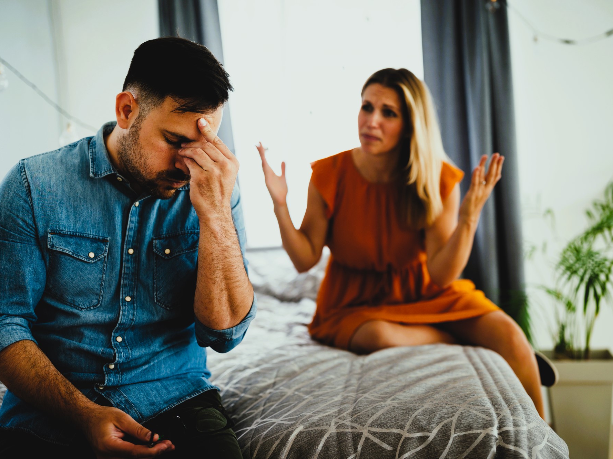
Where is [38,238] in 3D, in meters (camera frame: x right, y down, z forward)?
(-0.53, 0.02, 0.91)

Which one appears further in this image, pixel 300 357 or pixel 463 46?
pixel 463 46

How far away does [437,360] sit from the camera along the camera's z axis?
123cm

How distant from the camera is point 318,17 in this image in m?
2.33

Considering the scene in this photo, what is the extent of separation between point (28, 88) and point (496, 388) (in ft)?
7.29

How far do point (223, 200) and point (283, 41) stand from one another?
168 cm

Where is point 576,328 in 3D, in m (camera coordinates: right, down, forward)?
(1.29, 0.47, 2.26)

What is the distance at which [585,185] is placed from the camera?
2.32 meters

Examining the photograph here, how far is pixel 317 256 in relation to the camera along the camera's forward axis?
5.49 feet

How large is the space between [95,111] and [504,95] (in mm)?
2154

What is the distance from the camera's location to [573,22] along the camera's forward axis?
2.32 metres

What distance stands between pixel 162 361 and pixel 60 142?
5.96 ft

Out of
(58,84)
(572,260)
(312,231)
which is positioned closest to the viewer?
(312,231)

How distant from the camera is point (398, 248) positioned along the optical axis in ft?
5.54

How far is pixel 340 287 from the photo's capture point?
67.9 inches

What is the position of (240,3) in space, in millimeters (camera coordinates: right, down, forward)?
(-345, -1185, 2433)

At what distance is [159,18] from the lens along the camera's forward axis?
248cm

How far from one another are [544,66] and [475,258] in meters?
1.02

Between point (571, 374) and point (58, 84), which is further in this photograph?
point (58, 84)

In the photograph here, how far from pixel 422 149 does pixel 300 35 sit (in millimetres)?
1085

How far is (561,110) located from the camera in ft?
7.75

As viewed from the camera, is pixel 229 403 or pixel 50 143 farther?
pixel 50 143

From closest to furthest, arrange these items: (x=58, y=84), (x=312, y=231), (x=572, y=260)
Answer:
(x=312, y=231), (x=572, y=260), (x=58, y=84)
